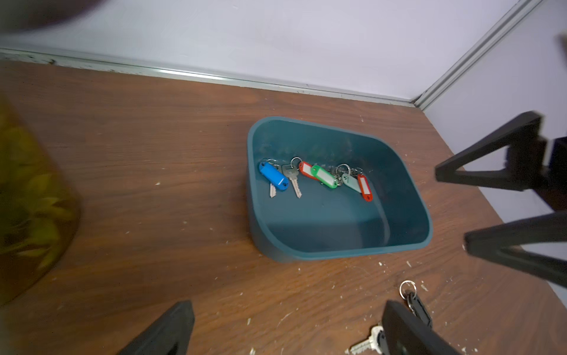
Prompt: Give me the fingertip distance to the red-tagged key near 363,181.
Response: Roughly 29.1 centimeters.

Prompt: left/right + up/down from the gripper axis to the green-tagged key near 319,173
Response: It's 5.6 centimeters right and 2.9 centimeters down.

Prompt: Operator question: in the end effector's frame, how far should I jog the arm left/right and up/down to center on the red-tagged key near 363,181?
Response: Shift 13.7 centimeters right and 5.4 centimeters down.

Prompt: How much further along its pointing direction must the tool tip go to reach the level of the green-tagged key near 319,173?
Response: The green-tagged key near 319,173 is 22.6 centimeters ahead.

